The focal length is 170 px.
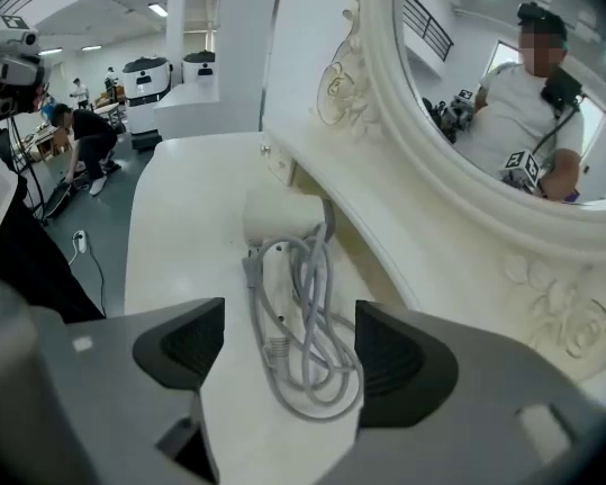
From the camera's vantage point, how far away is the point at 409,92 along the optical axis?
0.167 metres

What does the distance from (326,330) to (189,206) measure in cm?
29.3

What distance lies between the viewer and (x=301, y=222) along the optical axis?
0.205m

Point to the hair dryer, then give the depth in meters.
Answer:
(281,213), 0.200 meters

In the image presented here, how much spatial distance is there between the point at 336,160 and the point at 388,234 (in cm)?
15.1

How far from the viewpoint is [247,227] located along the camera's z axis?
0.635ft

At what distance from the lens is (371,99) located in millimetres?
210

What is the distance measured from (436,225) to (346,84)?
288 millimetres

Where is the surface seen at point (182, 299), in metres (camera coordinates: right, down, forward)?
(-0.148, 0.076, 0.180)

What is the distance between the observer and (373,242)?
0.185 meters

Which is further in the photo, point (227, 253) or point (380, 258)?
point (227, 253)

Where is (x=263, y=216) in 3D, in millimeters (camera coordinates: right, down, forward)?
(-47, -30, 195)

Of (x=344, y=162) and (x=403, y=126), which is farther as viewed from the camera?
(x=344, y=162)

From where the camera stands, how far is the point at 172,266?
0.198 m

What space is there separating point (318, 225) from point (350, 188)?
0.240ft

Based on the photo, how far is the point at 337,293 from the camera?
238 millimetres

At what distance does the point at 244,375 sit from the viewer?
0.156 meters

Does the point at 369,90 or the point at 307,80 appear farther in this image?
the point at 307,80
